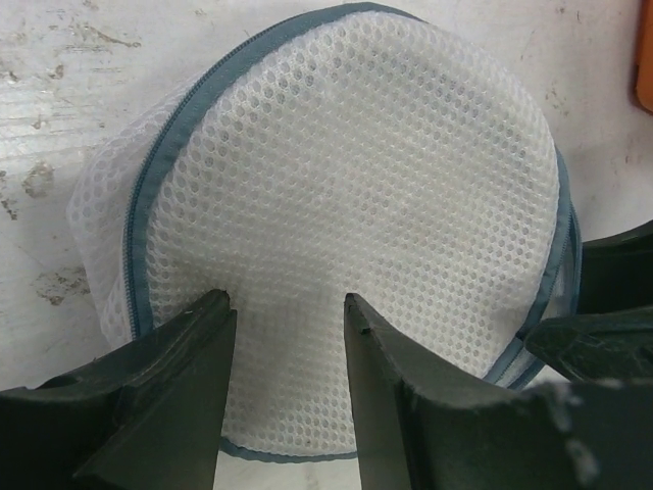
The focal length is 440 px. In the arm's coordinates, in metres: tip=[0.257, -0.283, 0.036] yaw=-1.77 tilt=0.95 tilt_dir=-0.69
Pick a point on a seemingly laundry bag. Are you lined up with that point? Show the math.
Seemingly laundry bag: at (343, 168)
Going straight down, the gripper lands at: (285, 300)
Error right in the picture ≈ 0.012 m
Error up in the picture ≈ 0.044 m
Picture right, in the arm's axes = (cos(yaw), sin(yaw)) = (cos(-1.77), sin(-1.77)) = (-0.198, -0.980)
Picture up, in the arm's axes = (-sin(yaw), cos(yaw)) = (0.980, -0.198)
Move = error right × picture right + error up × picture up = 0.012 × (-0.198, -0.980) + 0.044 × (0.980, -0.198) = (0.041, -0.020) m
New position = tip + move = (0.257, -0.283) + (0.041, -0.020) = (0.298, -0.303) m
Distance to move = √(0.041² + (-0.020)²) = 0.046 m
Lined up (within 0.02 m)? 0.046 ≥ 0.02, so no
